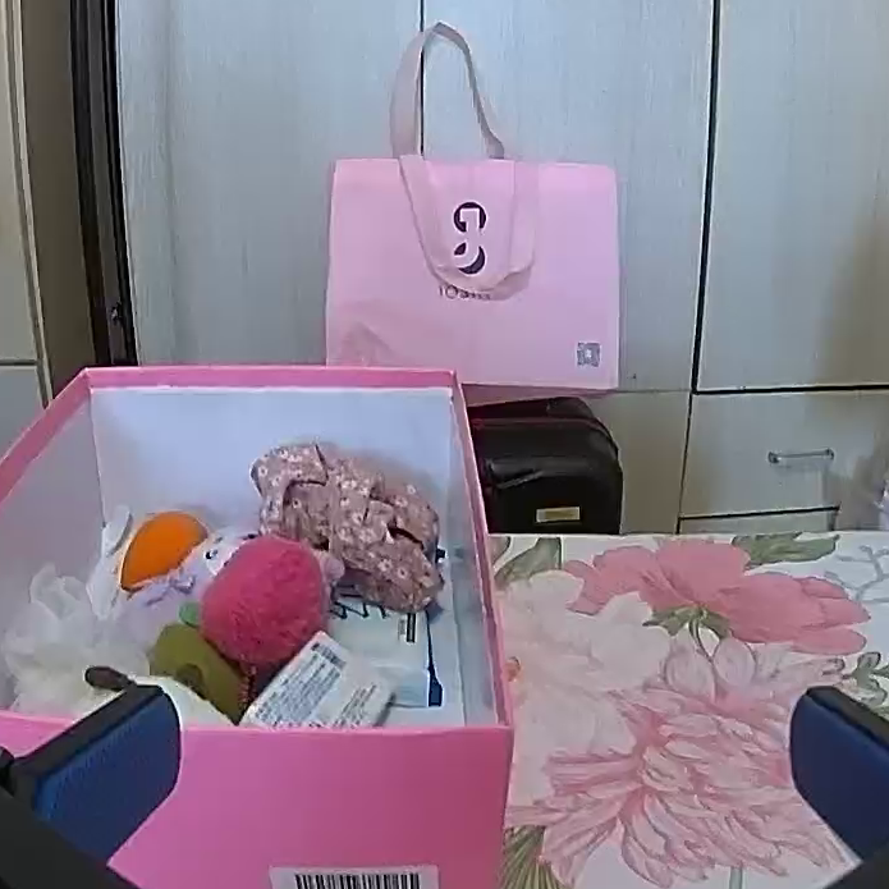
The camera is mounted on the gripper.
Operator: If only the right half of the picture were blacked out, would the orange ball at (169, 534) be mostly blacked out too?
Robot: No.
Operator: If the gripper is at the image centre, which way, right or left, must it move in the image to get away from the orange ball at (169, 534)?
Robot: Right.
